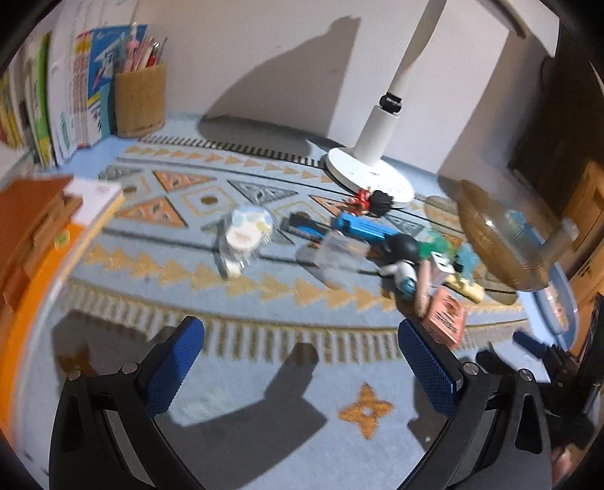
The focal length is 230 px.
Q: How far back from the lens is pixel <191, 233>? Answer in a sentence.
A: I'd estimate 19 centimeters.
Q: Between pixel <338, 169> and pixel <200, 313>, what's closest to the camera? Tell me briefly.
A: Closer: pixel <200, 313>
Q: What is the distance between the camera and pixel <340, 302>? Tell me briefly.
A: Approximately 19 centimeters.
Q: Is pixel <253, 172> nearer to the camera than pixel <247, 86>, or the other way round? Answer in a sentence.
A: The nearer one is pixel <253, 172>.
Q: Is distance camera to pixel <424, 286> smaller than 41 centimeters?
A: Yep
